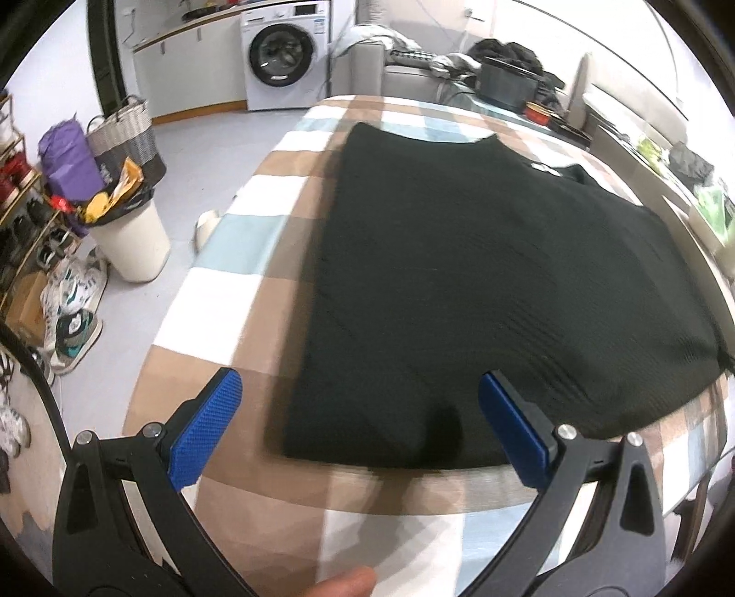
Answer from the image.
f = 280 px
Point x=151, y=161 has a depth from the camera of 124.0 cm.
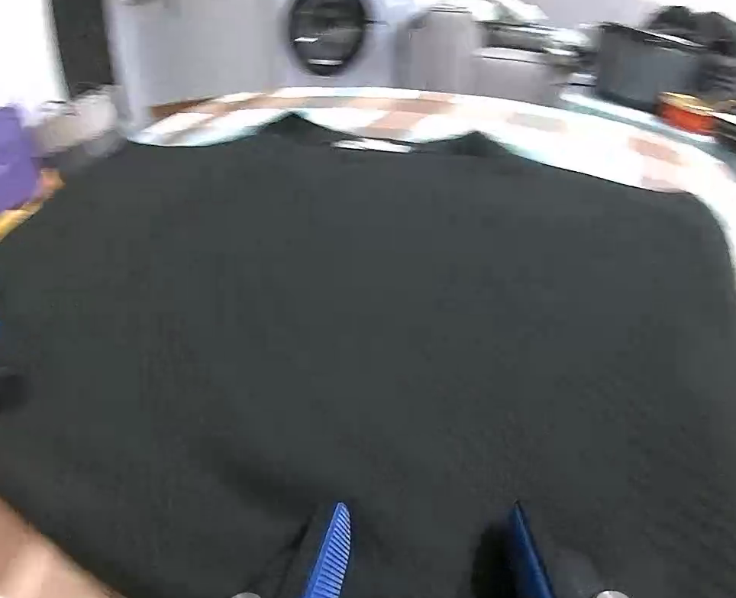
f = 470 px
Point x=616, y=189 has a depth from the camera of 29.3 cm.
